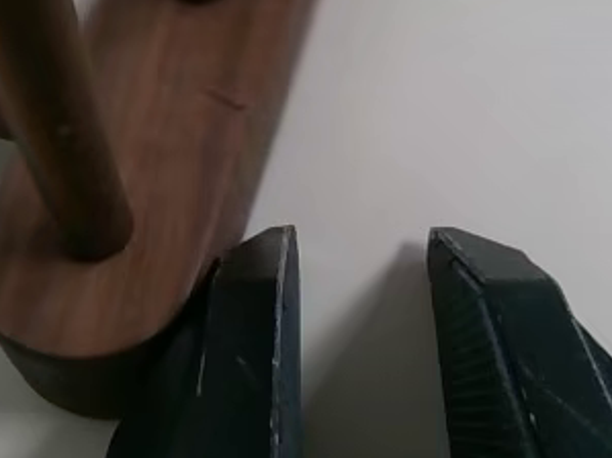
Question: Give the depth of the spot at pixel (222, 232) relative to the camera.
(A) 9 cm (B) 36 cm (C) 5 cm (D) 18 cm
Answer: A

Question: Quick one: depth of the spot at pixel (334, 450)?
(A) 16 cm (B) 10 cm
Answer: B

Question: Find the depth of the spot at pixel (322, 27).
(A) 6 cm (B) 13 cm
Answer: B

